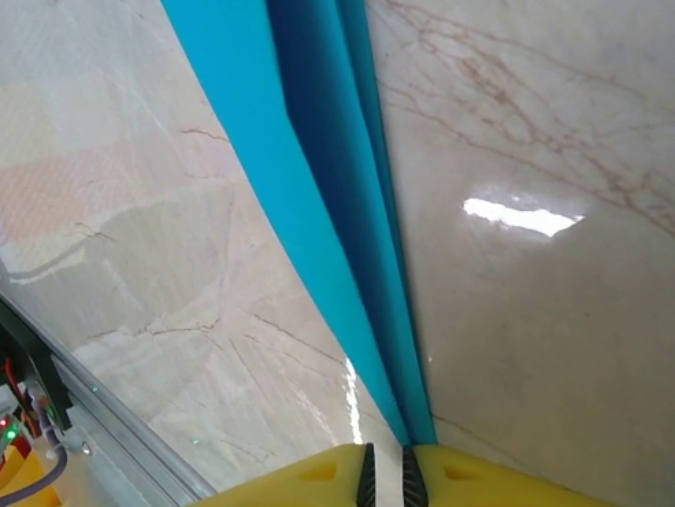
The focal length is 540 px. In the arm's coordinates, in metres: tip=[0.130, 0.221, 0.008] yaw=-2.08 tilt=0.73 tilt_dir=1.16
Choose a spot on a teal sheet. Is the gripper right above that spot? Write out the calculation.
Teal sheet: pixel (267, 15)
Where the gripper would land: (406, 457)
Gap right in the picture ~ -0.020 m
Gap up in the picture ~ 0.070 m
Picture right, in the arm's axes = (cos(yaw), sin(yaw)) = (cos(-2.08), sin(-2.08)) = (-0.487, -0.873)
Picture up, in the arm's axes = (-sin(yaw), cos(yaw)) = (0.873, -0.487)
Move = gap right * picture right + gap up * picture up = -0.020 * (-0.487, -0.873) + 0.070 * (0.873, -0.487) = (0.071, -0.017) m
New position = tip + move = (0.130, 0.221) + (0.071, -0.017) = (0.201, 0.204) m
Distance to move = sqrt(0.071**2 + (-0.017)**2) = 0.073 m
Lined up (within 0.02 m)? 0.073 >= 0.02, so no
